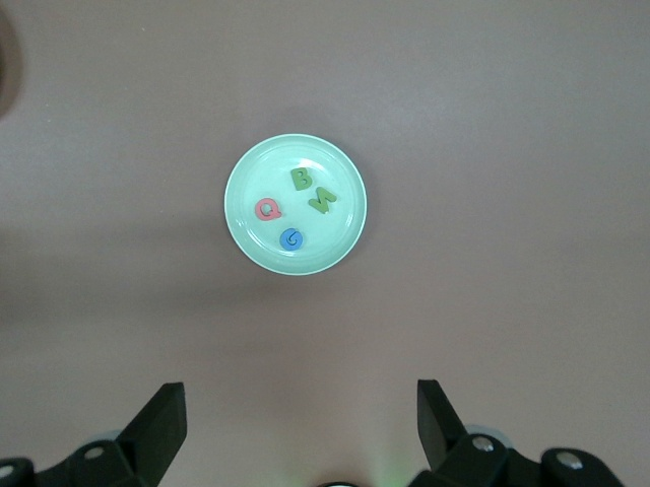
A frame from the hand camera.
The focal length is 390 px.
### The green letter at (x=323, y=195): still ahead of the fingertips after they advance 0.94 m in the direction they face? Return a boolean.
false

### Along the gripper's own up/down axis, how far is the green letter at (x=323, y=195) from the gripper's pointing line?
0.084 m up

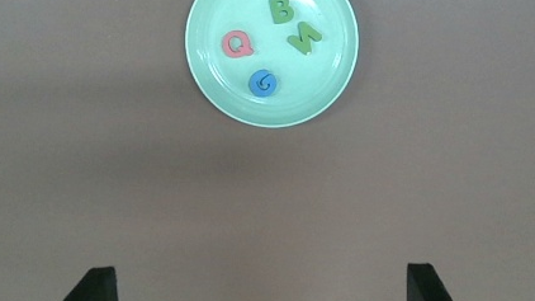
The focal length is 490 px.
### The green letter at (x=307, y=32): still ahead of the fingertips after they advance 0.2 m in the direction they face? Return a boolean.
true

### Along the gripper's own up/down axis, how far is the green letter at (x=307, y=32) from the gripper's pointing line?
0.084 m up

